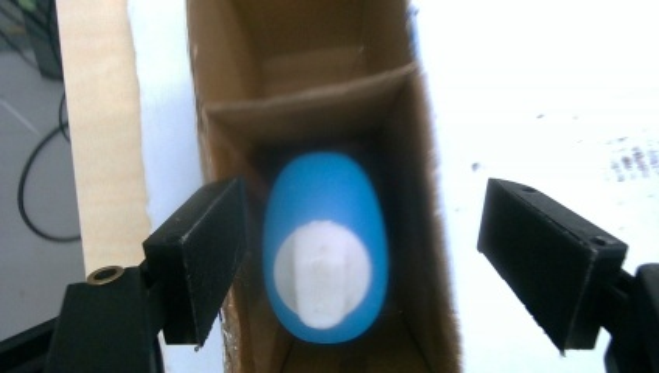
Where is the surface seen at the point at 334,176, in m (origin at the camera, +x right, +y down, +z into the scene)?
(0.003, -0.004, 0.140)

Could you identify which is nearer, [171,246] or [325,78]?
[171,246]

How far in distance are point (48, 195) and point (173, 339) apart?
3.591ft

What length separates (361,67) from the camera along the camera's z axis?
304mm

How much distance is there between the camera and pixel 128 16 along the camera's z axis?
1.069 feet

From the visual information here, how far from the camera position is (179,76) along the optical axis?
31.0cm

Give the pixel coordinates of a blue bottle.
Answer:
[325,257]

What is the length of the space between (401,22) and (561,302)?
137mm

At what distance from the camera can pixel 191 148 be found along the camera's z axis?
0.303 m

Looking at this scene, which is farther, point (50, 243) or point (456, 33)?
point (50, 243)

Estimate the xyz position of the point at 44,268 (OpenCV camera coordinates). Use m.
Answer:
(-0.751, 0.218, 0.883)

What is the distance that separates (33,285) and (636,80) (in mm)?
1257

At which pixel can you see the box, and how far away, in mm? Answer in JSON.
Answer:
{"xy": [425, 154], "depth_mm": 142}

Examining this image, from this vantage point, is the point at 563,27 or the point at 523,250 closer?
the point at 523,250

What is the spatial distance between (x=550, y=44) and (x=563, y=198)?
5.61 inches

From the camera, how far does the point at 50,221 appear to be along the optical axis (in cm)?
89.3

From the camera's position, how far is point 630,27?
0.306 metres

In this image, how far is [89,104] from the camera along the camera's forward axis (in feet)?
1.055

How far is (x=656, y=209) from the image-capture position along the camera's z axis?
0.295 meters
